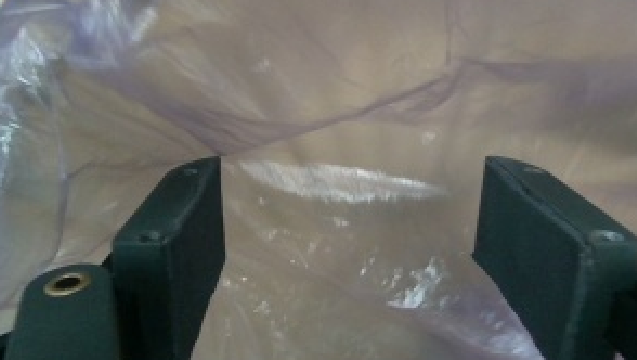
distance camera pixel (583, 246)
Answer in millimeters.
about 68 mm

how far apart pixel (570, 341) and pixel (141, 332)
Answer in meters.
about 0.065 m

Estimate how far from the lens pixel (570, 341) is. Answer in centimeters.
about 7.2 cm

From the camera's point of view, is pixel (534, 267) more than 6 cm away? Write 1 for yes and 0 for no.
1

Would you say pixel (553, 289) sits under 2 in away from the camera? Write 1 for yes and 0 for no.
0

